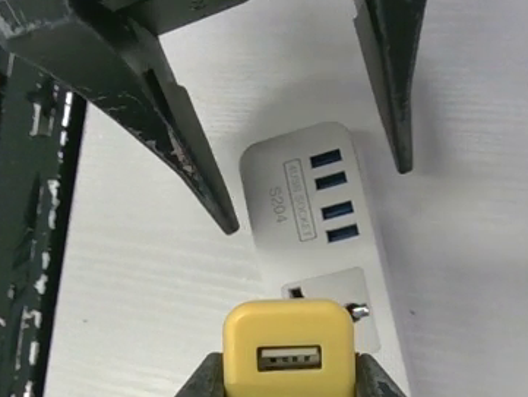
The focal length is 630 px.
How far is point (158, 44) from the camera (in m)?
0.226
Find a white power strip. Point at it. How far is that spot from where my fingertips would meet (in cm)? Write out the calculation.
Where the fingertips would meet: at (292, 365), depth: about 15.0 cm
White power strip: at (313, 232), depth: about 25.2 cm
Ahead = object depth - fingertip depth = 25.2 - 15.0 = 10.2 cm
Right of the fingertips: about 0.7 cm
Down from the fingertips: about -4.1 cm
Total distance = sqrt(ahead^2 + right^2 + down^2) = sqrt(10.2^2 + 0.7^2 + (-4.1)^2) = 11.0 cm
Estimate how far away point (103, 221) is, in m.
0.309
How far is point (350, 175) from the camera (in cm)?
25.0
